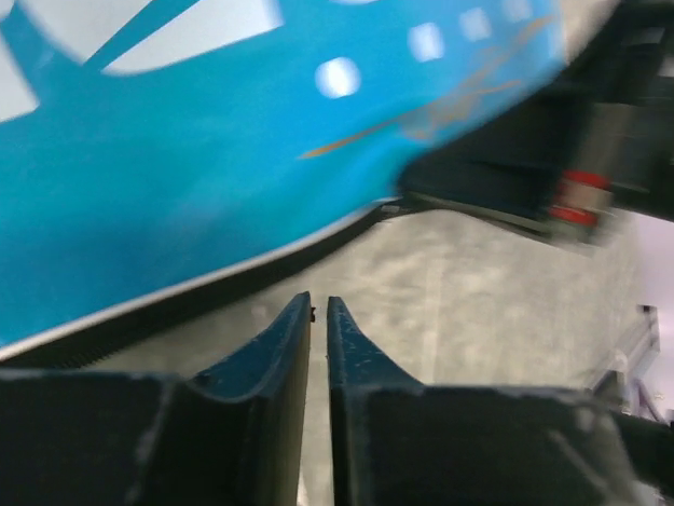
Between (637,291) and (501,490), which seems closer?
(501,490)

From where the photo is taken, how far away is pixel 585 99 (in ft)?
0.570

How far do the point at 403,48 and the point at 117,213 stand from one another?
175mm

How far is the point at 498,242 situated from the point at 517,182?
0.161 m

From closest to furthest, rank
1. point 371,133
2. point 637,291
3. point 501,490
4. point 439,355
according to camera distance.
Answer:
point 501,490
point 371,133
point 439,355
point 637,291

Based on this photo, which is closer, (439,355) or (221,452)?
(221,452)

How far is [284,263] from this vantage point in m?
0.194

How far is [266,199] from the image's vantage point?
18.5cm

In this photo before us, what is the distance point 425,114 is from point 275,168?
0.109 meters

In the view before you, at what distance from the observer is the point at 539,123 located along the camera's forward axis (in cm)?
19.0

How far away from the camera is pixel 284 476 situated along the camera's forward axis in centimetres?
6.5

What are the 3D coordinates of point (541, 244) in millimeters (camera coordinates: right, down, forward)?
(192, -8, 395)

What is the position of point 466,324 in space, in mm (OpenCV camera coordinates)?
(96, 53, 312)

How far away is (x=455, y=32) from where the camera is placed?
0.266m

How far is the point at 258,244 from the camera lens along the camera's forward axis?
18.4cm

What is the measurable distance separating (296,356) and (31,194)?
0.108 metres

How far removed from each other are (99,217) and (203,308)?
0.054 m

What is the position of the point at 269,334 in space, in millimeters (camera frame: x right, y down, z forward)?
(-17, 20, 104)

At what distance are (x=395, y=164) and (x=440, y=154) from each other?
1.02 inches

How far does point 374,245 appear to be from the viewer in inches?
9.82

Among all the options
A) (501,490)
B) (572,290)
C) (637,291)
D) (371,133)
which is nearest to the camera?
(501,490)

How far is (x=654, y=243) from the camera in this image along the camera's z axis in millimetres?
609

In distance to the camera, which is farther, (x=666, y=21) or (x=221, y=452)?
(x=666, y=21)
